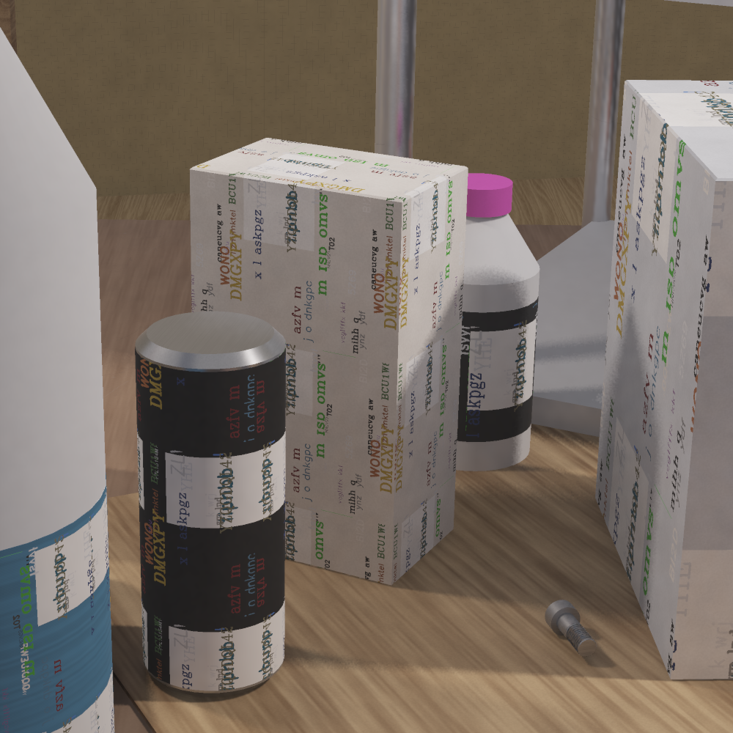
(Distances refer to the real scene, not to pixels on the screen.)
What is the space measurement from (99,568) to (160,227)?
788 millimetres

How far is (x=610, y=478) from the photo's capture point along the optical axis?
0.80 m

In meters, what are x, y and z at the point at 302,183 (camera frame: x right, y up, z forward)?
(-0.025, 0.072, 0.714)

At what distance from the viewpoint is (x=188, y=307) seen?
108.5 cm

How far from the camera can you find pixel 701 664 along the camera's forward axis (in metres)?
0.68

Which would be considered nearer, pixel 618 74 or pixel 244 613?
pixel 244 613

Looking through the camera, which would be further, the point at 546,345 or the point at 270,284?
the point at 546,345

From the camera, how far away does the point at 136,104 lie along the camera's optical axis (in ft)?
12.95

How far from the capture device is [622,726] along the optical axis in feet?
2.15

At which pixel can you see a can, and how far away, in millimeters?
[212,501], 636 millimeters

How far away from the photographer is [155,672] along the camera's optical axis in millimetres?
671

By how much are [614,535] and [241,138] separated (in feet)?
10.85

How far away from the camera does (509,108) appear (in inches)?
163.08

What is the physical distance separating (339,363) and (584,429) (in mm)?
218

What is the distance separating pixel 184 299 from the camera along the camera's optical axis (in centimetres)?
109.9

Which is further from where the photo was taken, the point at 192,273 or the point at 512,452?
the point at 512,452

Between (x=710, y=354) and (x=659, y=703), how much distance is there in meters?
0.13

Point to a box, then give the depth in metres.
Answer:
[348,334], 0.723 metres

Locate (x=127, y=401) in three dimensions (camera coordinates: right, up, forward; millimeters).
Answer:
(-124, -18, 943)
